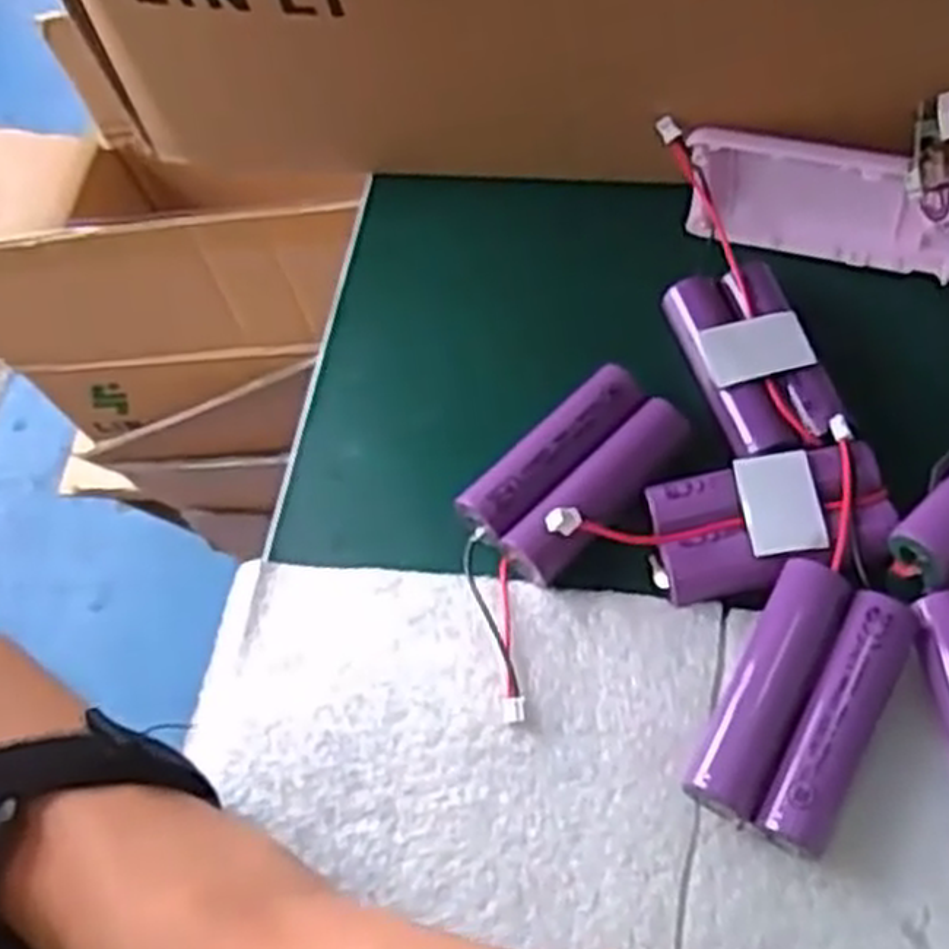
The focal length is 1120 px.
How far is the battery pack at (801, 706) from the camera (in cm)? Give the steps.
Edges: (882, 592), (772, 839)
Actual size ≈ 6.8 cm
Size in the image = sqrt((882 - 772)^2 + (839 - 592)^2) = 270 px
Depth = focal length * actual size / size in the image = 1120 * 6.8 / 270 = 28.2 cm
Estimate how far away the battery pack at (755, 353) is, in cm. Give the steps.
Edges: (702, 276), (788, 447)
Actual size ≈ 5.9 cm
Size in the image = sqrt((788 - 702)^2 + (447 - 276)^2) = 191 px
Depth = focal length * actual size / size in the image = 1120 * 5.9 / 191 = 34.6 cm
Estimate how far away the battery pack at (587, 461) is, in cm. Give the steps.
Edges: (503, 553), (664, 399)
Actual size ≈ 6.5 cm
Size in the image = sqrt((664 - 503)^2 + (553 - 399)^2) = 223 px
Depth = focal length * actual size / size in the image = 1120 * 6.5 / 223 = 32.6 cm
